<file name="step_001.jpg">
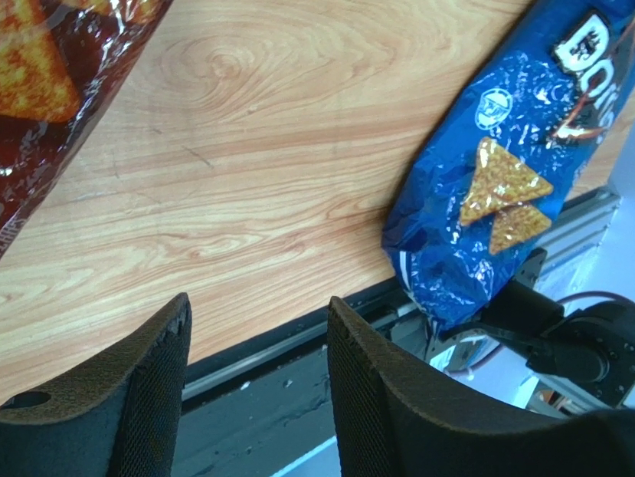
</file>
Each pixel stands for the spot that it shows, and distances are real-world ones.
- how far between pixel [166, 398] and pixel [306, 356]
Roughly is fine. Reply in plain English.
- Best guess: 0.26 m.
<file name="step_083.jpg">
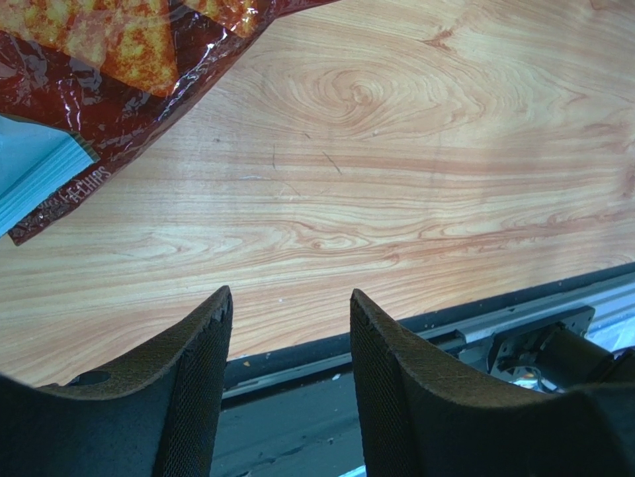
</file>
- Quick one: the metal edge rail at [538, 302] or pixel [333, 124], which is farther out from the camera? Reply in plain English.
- The more distant is the metal edge rail at [538, 302].
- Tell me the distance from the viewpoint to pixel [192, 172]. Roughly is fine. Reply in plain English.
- Depth: 0.21 m.
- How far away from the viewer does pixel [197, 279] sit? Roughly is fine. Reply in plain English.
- Looks like 0.23 m.
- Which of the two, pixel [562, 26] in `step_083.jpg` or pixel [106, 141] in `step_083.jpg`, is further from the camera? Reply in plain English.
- It would be pixel [562, 26] in `step_083.jpg`.
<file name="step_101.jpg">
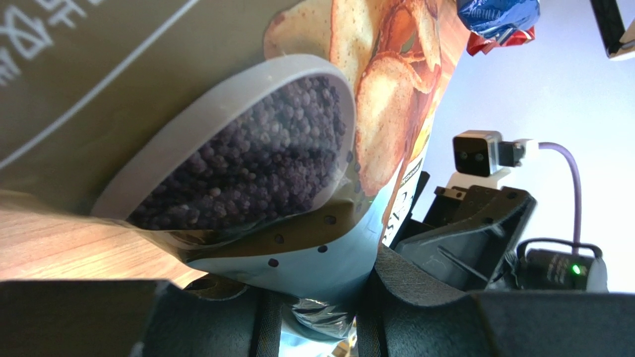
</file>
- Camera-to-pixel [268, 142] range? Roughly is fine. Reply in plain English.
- Estimated at 0.06 m.
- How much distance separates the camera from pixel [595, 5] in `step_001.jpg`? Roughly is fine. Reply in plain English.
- 0.34 m, roughly.
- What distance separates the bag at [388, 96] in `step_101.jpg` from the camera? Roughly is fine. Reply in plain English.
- About 0.08 m from the camera.
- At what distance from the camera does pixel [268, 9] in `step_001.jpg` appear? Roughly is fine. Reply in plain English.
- Roughly 0.21 m from the viewpoint.
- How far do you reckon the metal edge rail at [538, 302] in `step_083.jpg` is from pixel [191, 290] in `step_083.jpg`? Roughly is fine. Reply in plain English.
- It's about 0.40 m.
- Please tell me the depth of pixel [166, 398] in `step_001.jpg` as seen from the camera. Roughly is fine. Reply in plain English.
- Pixel [166, 398] in `step_001.jpg` sits about 0.11 m away.
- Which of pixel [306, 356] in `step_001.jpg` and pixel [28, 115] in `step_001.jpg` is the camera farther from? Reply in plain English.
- Pixel [306, 356] in `step_001.jpg`, by depth.
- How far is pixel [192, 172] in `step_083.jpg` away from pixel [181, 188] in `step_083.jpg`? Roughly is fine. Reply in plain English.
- That's roughly 0.01 m.
